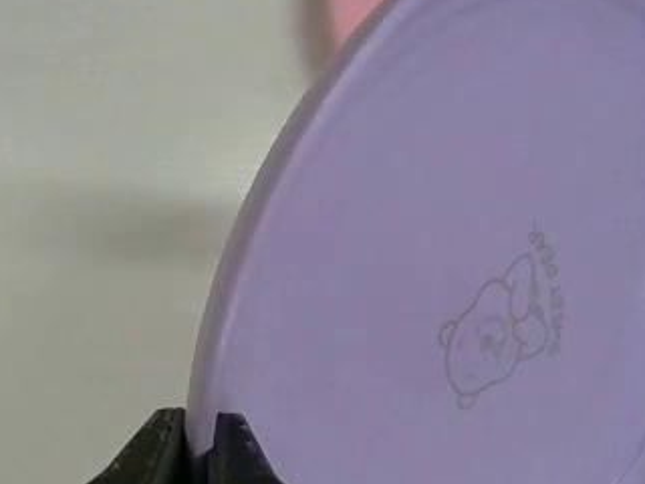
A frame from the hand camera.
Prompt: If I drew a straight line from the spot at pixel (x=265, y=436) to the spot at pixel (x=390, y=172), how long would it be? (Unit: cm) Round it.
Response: around 6cm

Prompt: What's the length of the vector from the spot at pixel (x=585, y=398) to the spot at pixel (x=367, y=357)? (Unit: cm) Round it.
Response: around 8cm

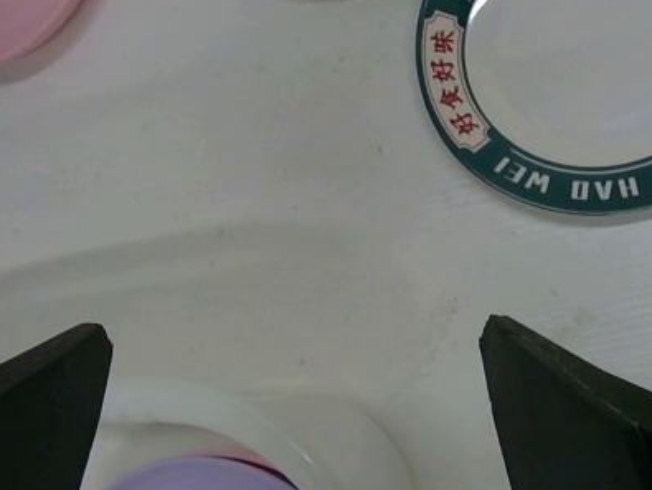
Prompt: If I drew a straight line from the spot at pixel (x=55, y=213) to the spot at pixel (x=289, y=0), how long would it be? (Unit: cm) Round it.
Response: around 22cm

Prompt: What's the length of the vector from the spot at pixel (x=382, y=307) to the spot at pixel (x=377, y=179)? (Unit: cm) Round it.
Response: around 7cm

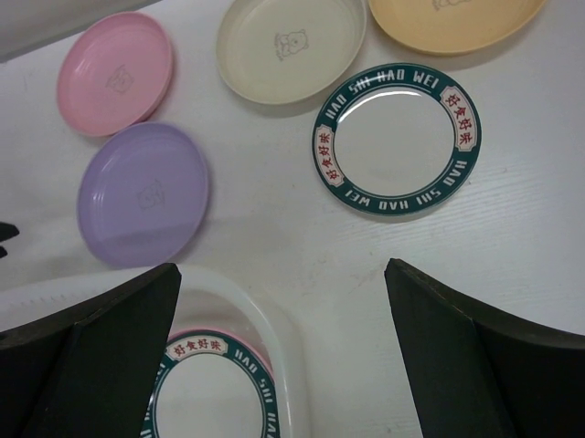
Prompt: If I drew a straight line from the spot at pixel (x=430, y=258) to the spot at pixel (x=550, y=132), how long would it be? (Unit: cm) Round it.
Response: around 18cm

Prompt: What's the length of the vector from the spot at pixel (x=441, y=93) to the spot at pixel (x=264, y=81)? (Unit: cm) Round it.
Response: around 22cm

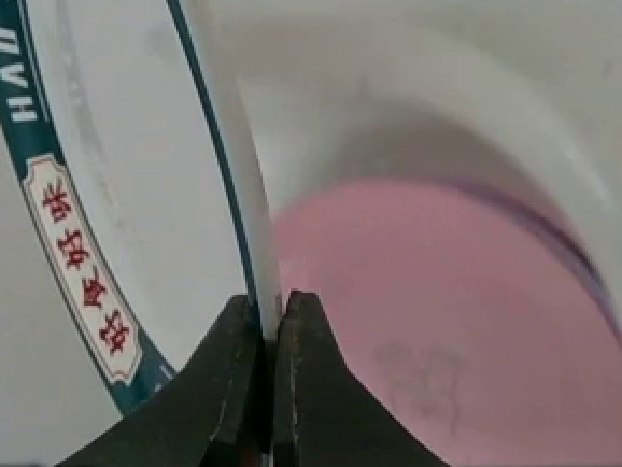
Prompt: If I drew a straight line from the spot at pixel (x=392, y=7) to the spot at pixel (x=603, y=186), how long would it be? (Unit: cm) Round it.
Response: around 13cm

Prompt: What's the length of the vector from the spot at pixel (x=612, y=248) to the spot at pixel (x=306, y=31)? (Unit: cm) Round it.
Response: around 18cm

